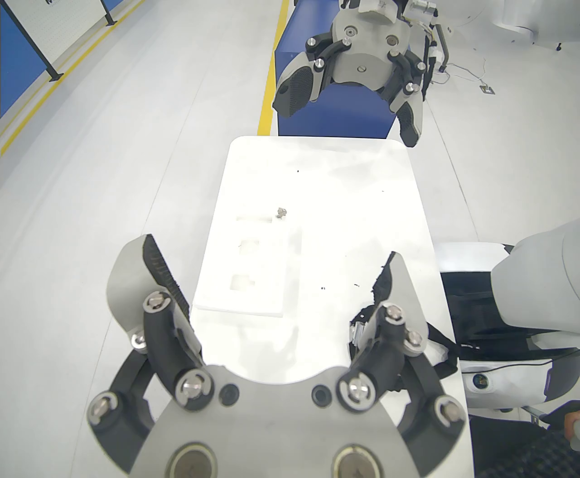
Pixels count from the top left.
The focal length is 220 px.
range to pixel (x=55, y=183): 60.6 in
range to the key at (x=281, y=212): 22.6 in
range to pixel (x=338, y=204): 24.5 in
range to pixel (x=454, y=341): 17.8 in
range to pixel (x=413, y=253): 21.5 in
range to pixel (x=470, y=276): 30.7 in
